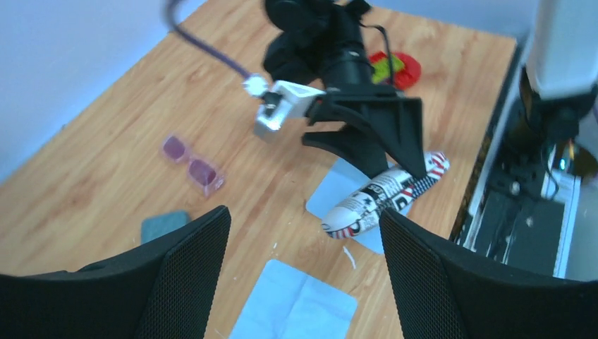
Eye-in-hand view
The side-to-side move that centers the gripper on the blue cloth at [295, 308] is 1.1 centimetres left.
For the fingertips to be even with the blue cloth at [295, 308], the arm must advance 3.6 centimetres.
